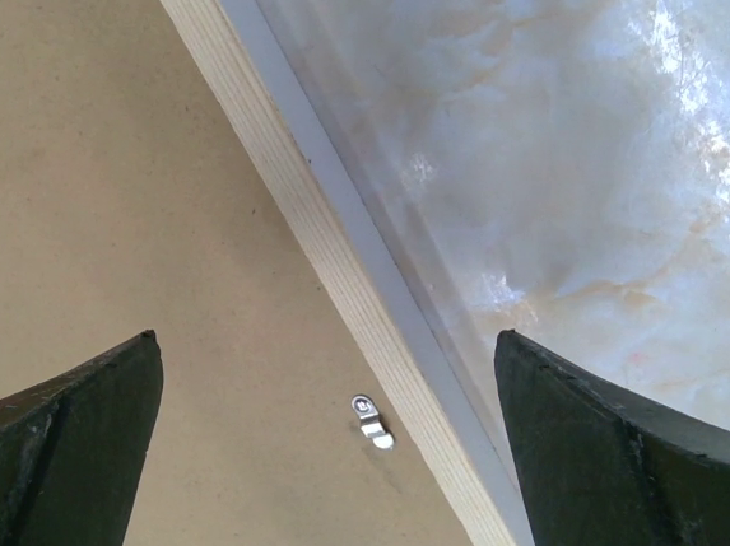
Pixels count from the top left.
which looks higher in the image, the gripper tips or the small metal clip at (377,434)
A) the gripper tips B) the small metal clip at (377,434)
A
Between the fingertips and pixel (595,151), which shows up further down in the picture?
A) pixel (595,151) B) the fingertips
B
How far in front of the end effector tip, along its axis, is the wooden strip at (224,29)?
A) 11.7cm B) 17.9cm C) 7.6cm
C
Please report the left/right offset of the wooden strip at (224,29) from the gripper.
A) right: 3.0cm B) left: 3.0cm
B
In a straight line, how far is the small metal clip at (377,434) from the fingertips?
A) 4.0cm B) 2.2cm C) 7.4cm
C
